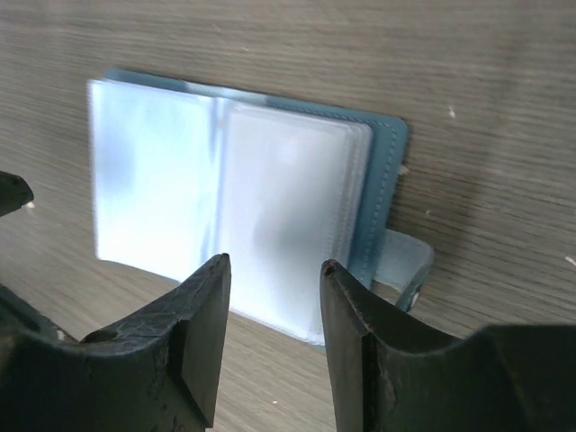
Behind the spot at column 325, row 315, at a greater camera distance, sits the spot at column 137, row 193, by 7.4 centimeters.
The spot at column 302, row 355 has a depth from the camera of 18.4 centimeters.
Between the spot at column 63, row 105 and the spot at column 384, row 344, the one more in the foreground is the spot at column 384, row 344.
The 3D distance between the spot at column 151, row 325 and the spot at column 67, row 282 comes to 24.9 centimeters.
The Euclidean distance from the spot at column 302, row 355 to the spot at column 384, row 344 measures 12.6 centimeters.
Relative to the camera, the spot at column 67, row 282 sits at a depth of 28.8 centimeters.
